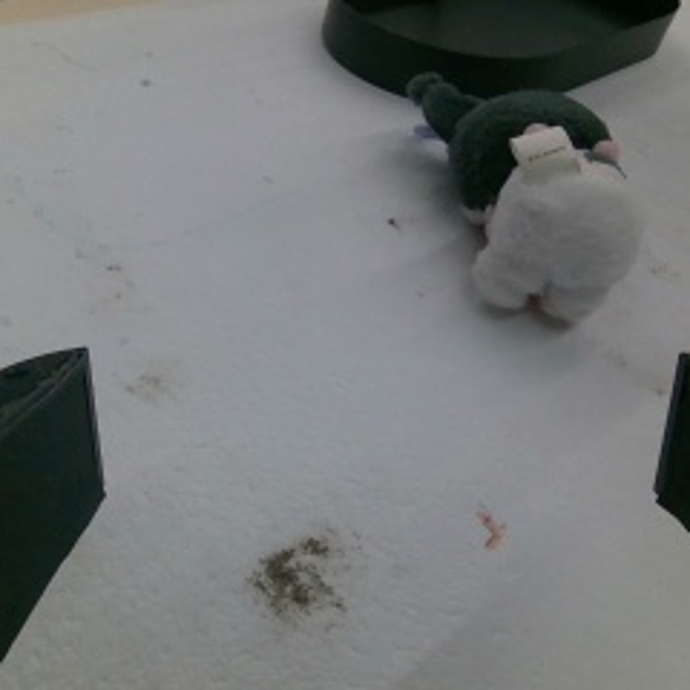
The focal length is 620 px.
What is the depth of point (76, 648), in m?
0.135
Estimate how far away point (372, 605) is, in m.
0.151
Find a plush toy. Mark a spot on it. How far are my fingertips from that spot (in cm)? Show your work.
Where the fingertips would meet: at (372, 380), depth ~ 11.2 cm
Plush toy: at (533, 150), depth ~ 20.1 cm
Forward = object depth - fingertip depth = 20.1 - 11.2 = 8.9 cm
Right of the fingertips ~ 6.1 cm
Down from the fingertips ~ -6.9 cm
Total distance = sqrt(forward**2 + right**2 + down**2) = sqrt(8.9**2 + 6.1**2 + (-6.9)**2) = 12.8 cm
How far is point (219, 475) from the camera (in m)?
0.169
